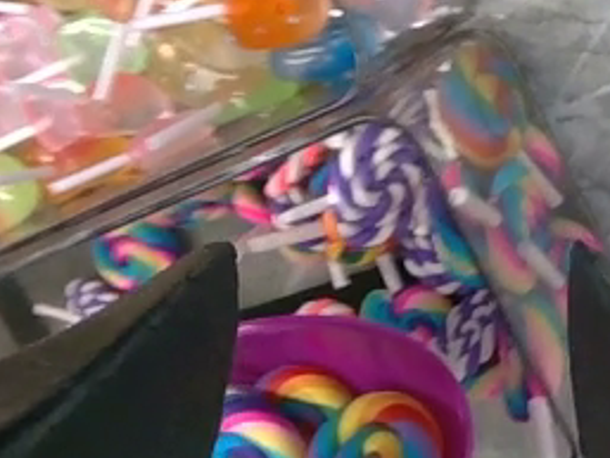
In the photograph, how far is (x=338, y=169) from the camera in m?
0.186

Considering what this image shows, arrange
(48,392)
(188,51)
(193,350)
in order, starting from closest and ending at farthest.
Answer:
(48,392), (193,350), (188,51)

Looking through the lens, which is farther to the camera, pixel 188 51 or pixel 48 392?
pixel 188 51

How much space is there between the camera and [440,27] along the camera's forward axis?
0.640 feet

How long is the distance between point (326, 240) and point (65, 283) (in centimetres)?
11.1

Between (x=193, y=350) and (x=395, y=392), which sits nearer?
(x=193, y=350)

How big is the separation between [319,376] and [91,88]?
116mm

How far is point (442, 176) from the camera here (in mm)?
182

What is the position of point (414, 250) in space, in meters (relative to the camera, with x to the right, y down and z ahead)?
(0.027, 0.005, 0.228)

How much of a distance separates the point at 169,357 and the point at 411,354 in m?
0.055

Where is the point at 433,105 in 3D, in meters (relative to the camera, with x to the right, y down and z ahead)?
(0.025, -0.024, 0.181)

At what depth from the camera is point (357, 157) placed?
18.4cm

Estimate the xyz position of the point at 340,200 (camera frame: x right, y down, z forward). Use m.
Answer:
(0.007, -0.006, 0.186)

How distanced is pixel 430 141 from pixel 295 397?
0.183 ft

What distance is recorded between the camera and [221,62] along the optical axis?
0.727 feet

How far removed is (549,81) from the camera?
20.2 centimetres

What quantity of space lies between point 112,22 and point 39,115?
0.042m

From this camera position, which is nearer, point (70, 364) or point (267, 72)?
point (70, 364)

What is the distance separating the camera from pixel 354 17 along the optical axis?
19.0 cm

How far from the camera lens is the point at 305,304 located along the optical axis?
25.4 cm

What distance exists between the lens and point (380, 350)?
0.526 feet

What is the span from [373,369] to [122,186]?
117 millimetres

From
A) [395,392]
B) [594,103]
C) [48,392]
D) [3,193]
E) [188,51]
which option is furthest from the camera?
[3,193]
